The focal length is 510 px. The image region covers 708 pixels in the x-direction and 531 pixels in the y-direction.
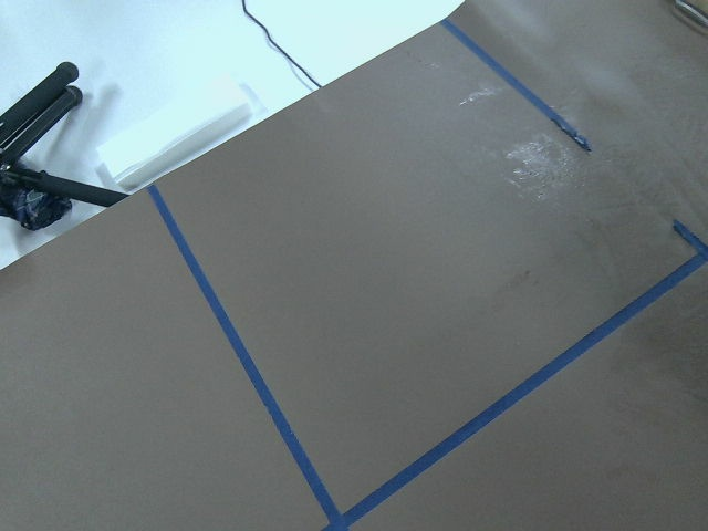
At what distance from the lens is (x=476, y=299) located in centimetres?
47.2

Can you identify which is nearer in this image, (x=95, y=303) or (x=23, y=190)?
(x=95, y=303)

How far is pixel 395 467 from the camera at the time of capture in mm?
418

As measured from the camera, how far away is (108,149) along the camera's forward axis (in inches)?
27.54

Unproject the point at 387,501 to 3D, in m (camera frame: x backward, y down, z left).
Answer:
(-0.406, 0.184, -0.026)

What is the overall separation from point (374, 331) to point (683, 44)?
1.585ft

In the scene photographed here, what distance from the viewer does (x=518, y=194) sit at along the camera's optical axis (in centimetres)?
51.6

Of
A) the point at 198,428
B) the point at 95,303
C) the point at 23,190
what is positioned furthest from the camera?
the point at 23,190

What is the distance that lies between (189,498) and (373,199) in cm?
32.2

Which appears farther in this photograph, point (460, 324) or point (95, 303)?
point (95, 303)

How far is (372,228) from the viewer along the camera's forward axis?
51.7 cm

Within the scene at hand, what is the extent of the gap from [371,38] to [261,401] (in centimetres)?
57.7

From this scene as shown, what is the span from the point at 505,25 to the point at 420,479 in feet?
1.71

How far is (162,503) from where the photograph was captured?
1.390 ft

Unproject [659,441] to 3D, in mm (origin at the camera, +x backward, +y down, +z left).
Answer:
(-404, 137, -241)

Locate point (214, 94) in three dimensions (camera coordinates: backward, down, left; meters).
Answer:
(-0.721, -0.244, 0.197)

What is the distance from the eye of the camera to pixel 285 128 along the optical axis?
58.5 centimetres

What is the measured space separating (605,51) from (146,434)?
24.68 inches

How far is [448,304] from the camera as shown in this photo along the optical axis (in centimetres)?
47.3

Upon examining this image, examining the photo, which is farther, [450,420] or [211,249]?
[211,249]

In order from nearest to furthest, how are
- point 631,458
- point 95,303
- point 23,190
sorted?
point 631,458, point 95,303, point 23,190

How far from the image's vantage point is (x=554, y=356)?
0.44 m

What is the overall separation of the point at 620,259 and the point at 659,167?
0.12 metres
